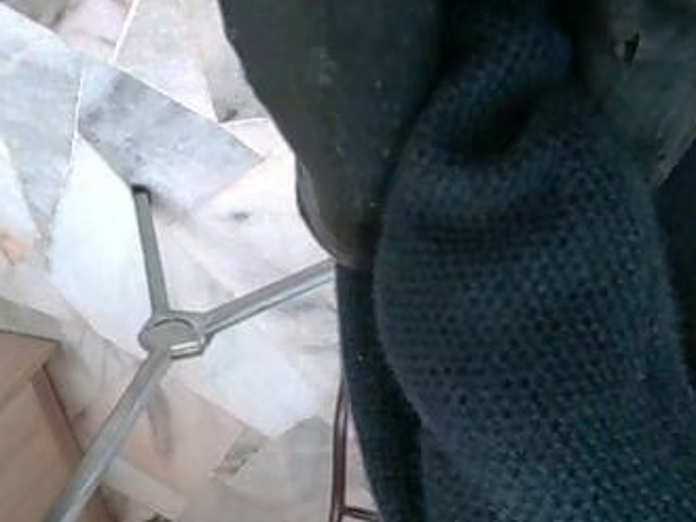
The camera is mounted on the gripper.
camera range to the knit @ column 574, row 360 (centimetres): 6.3
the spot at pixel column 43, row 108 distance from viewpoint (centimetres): 112.8
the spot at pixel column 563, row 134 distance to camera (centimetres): 6.4
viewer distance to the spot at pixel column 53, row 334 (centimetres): 136.8
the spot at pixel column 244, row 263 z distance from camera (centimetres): 117.7
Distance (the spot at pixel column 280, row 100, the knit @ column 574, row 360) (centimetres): 3.0
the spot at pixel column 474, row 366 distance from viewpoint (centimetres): 6.4
